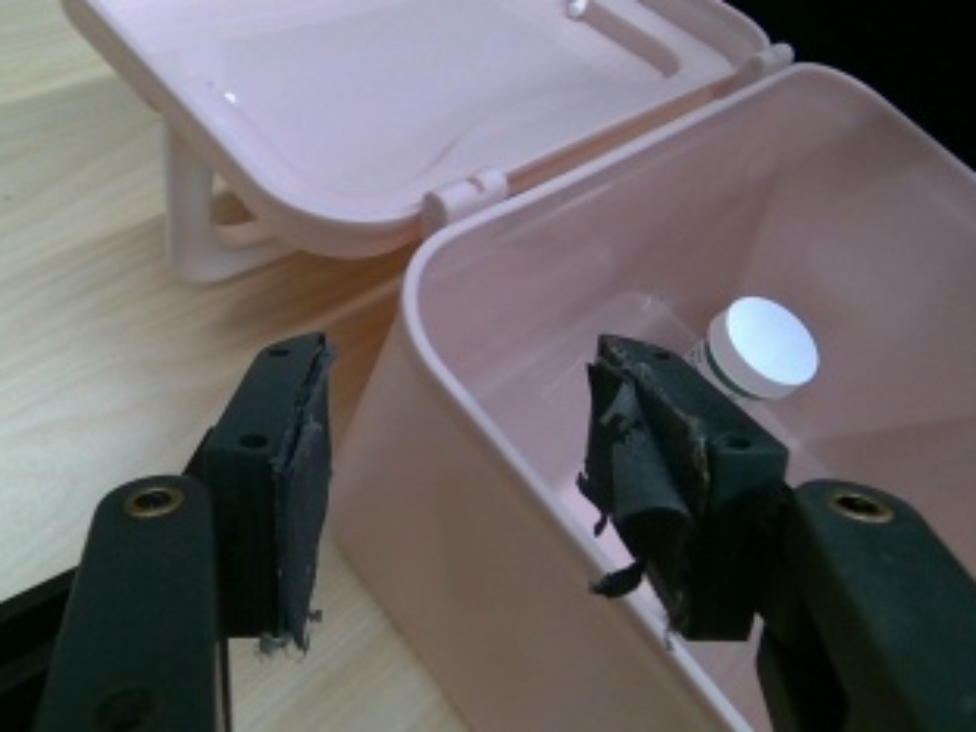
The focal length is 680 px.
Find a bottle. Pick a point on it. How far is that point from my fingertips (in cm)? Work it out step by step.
Where the fingertips would meet: pixel (460, 401), depth ≈ 11.4 cm
Bottle: pixel (761, 345), depth ≈ 26.0 cm
Forward = object depth - fingertip depth = 26.0 - 11.4 = 14.6 cm
Right of the fingertips ≈ 12.8 cm
Down from the fingertips ≈ -1.2 cm
Straight-line distance = sqrt(forward^2 + right^2 + down^2) = sqrt(14.6^2 + 12.8^2 + (-1.2)^2) = 19.5 cm
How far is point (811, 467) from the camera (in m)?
0.309
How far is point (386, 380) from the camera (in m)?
0.160
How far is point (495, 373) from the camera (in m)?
0.289
